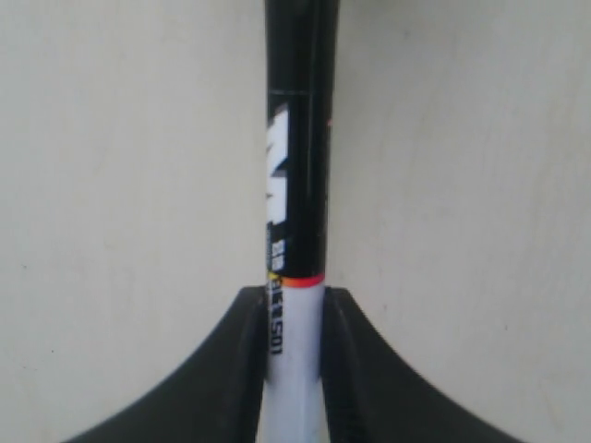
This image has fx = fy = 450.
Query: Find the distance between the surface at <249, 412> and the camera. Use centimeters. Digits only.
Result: 8.0
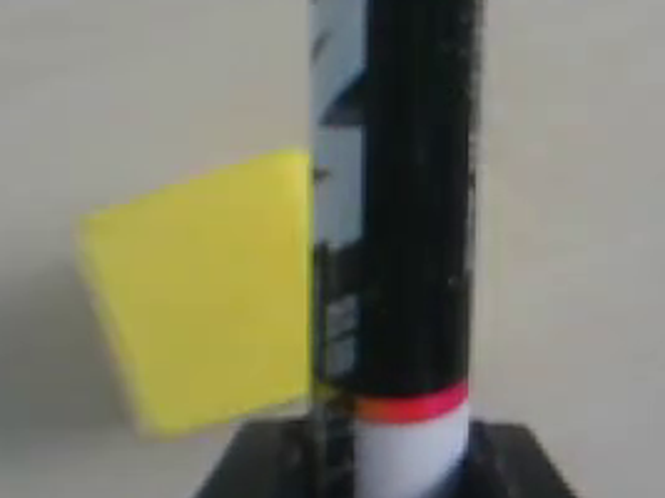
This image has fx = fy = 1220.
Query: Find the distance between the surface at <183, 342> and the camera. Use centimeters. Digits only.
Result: 30.2
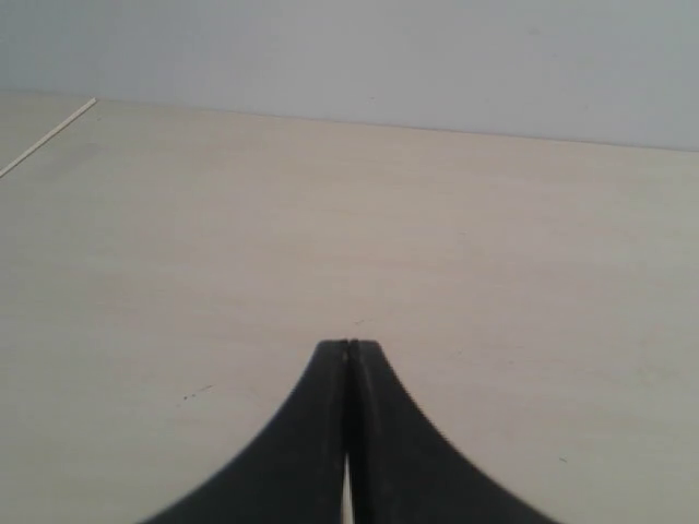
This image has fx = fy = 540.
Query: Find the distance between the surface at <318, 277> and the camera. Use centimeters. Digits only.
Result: 41.7
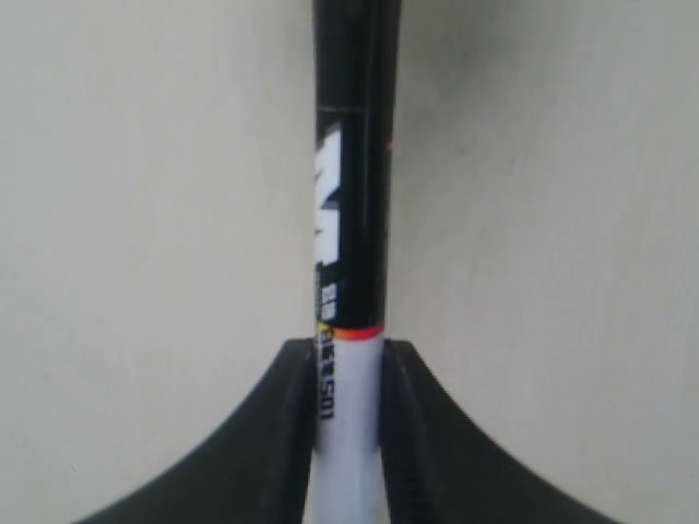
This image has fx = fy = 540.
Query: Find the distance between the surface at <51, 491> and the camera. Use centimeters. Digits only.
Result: 23.3
